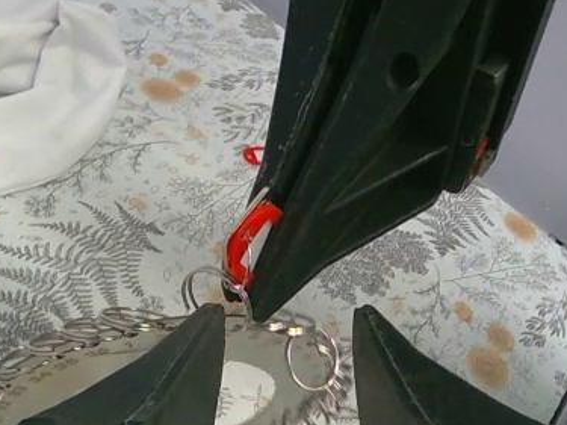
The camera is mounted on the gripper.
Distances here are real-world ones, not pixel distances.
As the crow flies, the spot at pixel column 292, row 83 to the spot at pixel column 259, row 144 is 43 cm.
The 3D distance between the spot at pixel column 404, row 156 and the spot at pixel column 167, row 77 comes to 48 cm.
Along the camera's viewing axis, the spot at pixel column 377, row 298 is 50 cm out.
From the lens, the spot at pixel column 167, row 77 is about 62 cm away.
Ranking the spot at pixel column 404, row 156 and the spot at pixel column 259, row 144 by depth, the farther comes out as the spot at pixel column 259, row 144.
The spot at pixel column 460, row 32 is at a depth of 16 cm.
